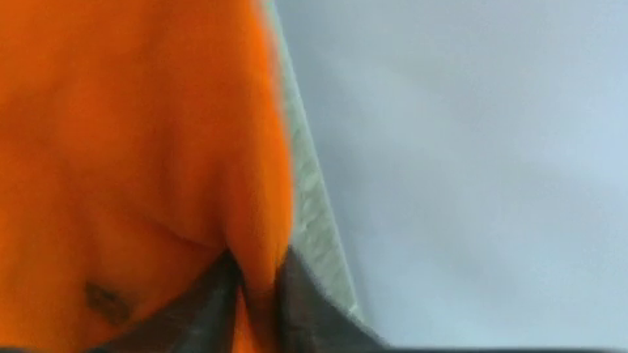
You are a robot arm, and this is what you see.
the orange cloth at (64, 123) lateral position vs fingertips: Left: 5 cm.
